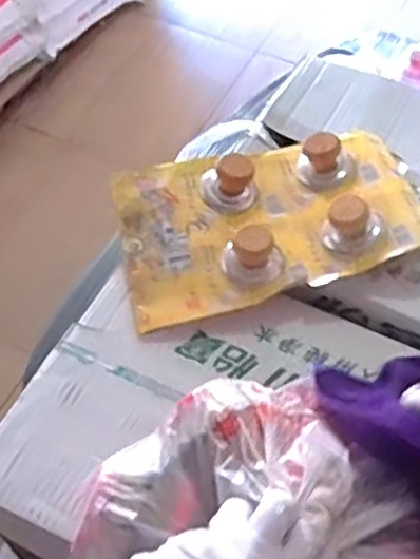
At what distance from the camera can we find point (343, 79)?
2.588ft

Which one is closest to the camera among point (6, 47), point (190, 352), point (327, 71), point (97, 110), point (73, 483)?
point (73, 483)

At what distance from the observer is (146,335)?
621mm

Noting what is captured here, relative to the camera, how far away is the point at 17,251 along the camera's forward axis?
1.790 m

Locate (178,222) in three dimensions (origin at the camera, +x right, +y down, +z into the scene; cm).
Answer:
(-2.8, -5.2, 67.8)

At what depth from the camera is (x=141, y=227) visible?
2.187 ft

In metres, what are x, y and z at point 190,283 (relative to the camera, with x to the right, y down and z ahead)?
(-0.016, 0.003, 0.638)

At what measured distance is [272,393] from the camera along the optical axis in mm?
520

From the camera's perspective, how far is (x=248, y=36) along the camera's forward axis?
7.142 ft

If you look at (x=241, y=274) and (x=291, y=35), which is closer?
(x=241, y=274)

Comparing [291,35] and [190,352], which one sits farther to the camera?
[291,35]

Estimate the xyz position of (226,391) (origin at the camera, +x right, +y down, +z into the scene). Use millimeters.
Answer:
(12, 79, 525)

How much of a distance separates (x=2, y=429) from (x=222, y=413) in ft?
0.605

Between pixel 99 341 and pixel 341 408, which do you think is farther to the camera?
pixel 99 341

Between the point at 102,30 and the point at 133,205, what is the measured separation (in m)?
1.596

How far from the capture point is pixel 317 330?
646mm

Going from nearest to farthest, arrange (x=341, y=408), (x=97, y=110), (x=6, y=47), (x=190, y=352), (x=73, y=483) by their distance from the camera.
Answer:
(x=341, y=408) → (x=73, y=483) → (x=190, y=352) → (x=6, y=47) → (x=97, y=110)

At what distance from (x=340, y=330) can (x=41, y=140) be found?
4.892 feet

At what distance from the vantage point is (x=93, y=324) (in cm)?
63.3

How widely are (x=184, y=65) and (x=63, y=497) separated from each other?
1.738 m

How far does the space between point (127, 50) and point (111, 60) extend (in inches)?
2.55

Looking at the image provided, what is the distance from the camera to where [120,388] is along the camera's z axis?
0.600 metres

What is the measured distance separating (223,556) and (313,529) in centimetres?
6.6
